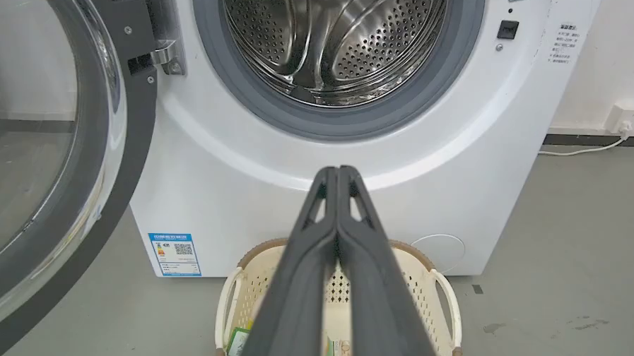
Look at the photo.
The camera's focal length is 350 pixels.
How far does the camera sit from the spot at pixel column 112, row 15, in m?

0.322 m

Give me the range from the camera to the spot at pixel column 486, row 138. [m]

0.463 m

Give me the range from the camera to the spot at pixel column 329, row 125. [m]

0.483 m

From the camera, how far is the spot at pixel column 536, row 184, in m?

0.923 m

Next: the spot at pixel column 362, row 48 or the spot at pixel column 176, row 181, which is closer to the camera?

The spot at pixel column 176, row 181

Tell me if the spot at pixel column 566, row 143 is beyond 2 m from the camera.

No

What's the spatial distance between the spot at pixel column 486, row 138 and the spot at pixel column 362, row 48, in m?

0.395 m

